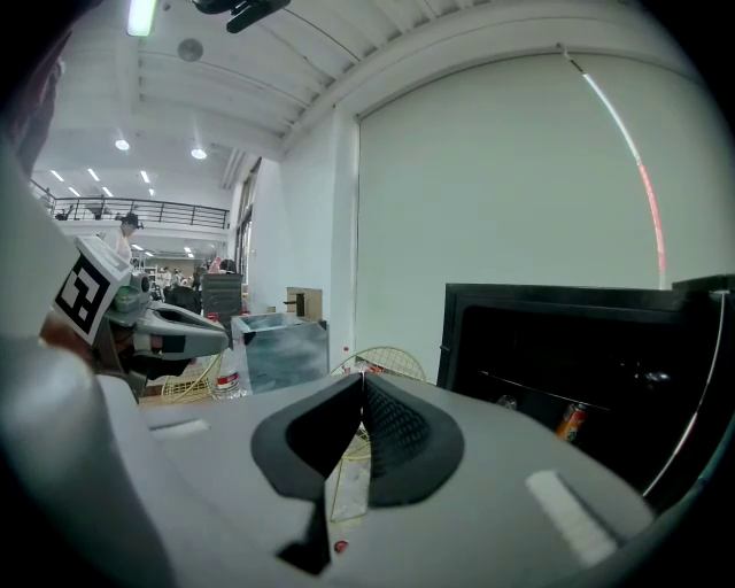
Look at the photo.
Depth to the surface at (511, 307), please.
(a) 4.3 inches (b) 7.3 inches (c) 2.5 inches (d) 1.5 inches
b
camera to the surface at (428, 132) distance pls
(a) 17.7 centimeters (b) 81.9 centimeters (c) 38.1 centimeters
b
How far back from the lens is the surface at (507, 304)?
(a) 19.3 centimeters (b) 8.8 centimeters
a
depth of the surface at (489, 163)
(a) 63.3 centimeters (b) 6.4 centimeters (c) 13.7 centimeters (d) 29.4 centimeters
a
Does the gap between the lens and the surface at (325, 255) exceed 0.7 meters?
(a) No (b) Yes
b
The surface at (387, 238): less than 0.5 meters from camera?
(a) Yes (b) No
b
